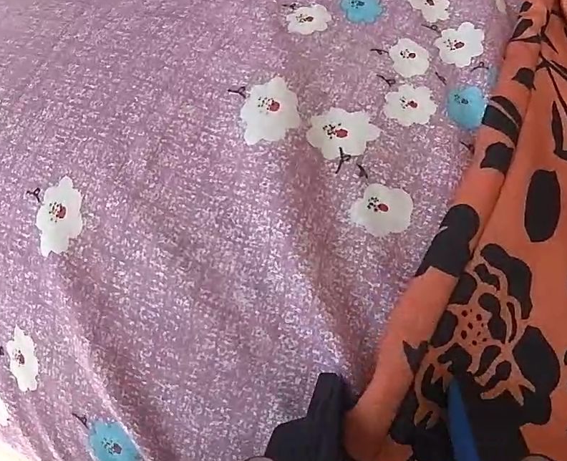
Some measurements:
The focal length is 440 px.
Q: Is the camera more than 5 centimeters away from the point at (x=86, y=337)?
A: Yes
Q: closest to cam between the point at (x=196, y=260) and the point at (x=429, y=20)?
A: point at (x=196, y=260)
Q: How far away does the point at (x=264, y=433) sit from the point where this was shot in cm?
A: 11.4
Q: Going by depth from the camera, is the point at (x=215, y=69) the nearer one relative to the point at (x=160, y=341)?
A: No
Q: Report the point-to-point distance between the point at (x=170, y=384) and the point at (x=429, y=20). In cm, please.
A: 16.6
